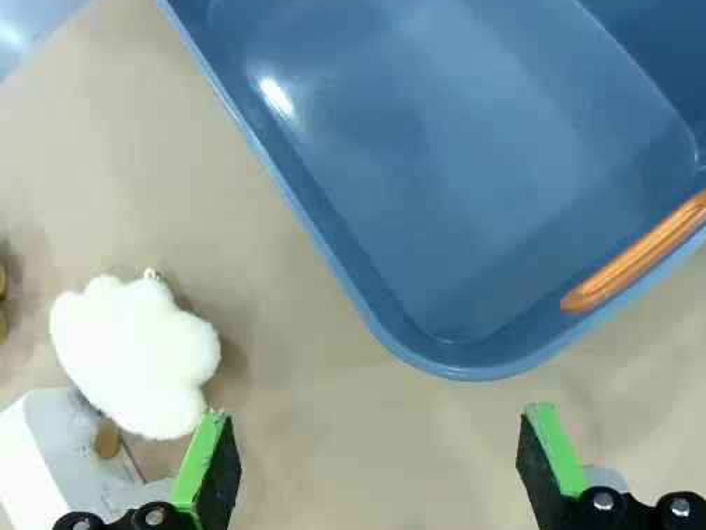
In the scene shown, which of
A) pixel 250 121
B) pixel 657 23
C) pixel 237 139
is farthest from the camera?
pixel 237 139

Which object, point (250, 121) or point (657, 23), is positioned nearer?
point (250, 121)

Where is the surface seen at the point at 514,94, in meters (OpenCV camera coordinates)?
(0.083, -0.090, 0.246)

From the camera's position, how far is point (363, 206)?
0.818 ft

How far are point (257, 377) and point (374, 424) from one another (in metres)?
0.064

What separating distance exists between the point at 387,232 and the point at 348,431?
0.100m

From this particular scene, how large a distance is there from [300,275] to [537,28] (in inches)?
7.42

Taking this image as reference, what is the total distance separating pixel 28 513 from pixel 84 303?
11.2 cm

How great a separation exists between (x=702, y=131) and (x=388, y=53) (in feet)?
0.577

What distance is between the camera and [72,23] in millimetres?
314

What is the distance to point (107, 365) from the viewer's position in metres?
0.223

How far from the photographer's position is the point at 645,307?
0.225 meters

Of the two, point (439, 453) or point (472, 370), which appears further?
point (439, 453)

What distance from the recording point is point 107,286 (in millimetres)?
242

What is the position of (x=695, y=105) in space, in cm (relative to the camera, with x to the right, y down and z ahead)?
(17.6, -8.5, 21.3)

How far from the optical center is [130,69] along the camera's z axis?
0.294 meters

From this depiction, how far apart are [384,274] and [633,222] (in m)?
0.129

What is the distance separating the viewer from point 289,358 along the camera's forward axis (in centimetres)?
25.0

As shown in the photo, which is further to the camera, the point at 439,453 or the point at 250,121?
the point at 439,453

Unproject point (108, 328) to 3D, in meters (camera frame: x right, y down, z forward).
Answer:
(-0.120, 0.030, 0.228)

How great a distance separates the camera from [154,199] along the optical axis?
276 millimetres

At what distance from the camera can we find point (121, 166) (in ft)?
0.931

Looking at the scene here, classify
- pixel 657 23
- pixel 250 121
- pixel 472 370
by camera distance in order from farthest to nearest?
pixel 657 23 > pixel 250 121 > pixel 472 370
